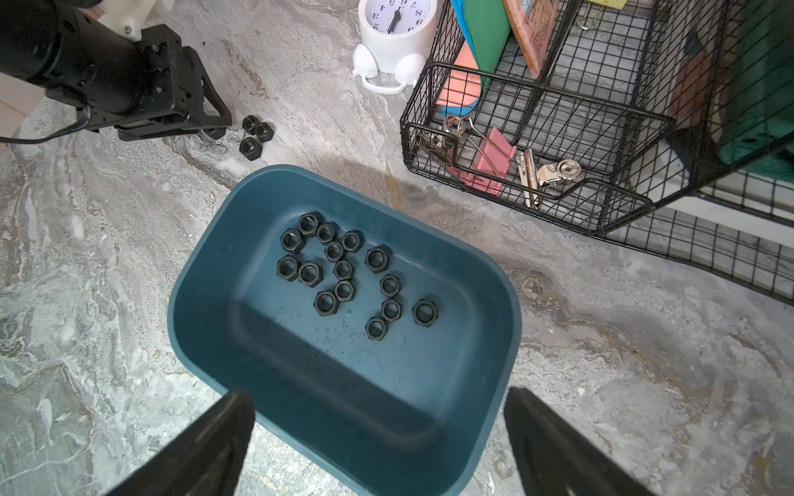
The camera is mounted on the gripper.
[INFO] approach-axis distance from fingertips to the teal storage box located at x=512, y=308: 8.6 cm.
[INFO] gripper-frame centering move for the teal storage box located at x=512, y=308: Right by 8.6 cm / down by 3.1 cm.
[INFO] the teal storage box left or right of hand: Right.
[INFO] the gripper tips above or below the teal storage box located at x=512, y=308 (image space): Below.
